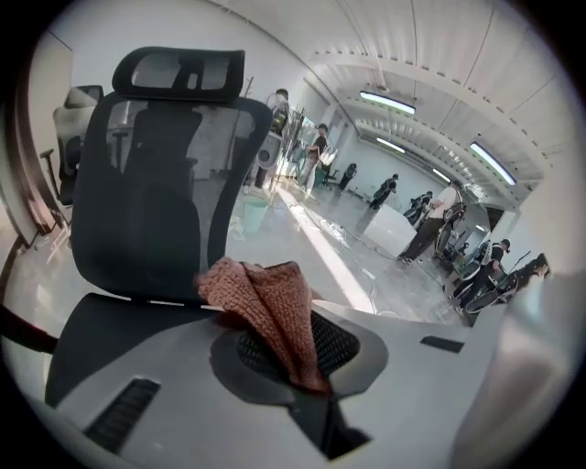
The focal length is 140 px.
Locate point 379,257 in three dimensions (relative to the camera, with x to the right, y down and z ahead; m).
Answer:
(1.325, 0.361, 1.925)

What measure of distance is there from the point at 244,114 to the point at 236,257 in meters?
0.989

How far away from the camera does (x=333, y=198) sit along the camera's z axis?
380.9 cm

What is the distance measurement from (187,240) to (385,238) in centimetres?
279.4

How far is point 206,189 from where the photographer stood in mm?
256

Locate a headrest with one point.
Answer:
(180, 70)

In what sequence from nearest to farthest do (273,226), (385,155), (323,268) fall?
1. (323,268)
2. (273,226)
3. (385,155)

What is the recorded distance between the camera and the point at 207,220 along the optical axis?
10.66 inches

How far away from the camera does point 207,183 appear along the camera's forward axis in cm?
25.4

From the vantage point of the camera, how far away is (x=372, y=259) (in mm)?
1807

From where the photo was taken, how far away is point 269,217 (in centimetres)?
173.2

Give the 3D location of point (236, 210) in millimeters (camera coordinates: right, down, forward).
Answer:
(-676, -289, 1565)

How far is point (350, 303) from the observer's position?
1.062m

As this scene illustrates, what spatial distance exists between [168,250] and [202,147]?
23.9 centimetres

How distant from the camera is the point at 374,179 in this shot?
14.618ft

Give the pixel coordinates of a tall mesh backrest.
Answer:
(151, 188)

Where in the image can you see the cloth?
(260, 298)

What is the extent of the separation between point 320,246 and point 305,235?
0.225 meters

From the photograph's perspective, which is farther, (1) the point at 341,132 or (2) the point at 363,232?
(1) the point at 341,132

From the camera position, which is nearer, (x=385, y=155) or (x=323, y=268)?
(x=323, y=268)
